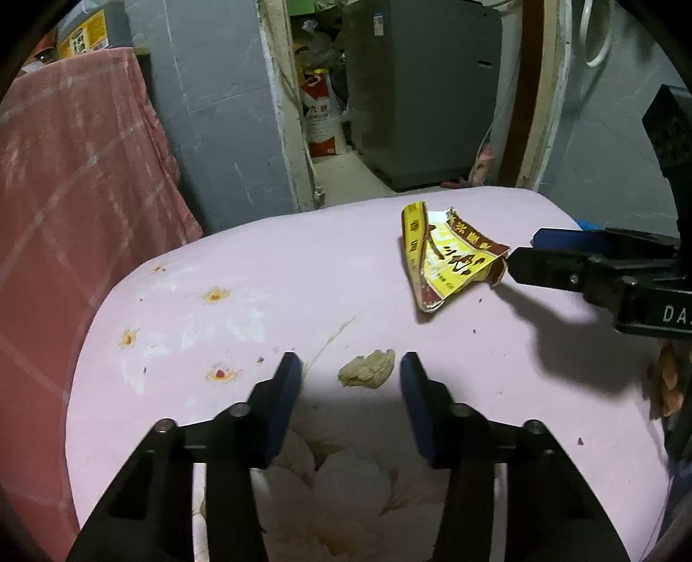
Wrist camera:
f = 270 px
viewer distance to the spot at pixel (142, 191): 258mm.
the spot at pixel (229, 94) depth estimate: 343mm.
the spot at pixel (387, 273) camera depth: 154mm.
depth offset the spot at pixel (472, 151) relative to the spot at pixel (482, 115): 136mm.
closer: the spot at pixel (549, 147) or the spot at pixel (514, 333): The spot at pixel (514, 333).
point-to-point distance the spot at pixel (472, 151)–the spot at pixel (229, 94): 979mm.
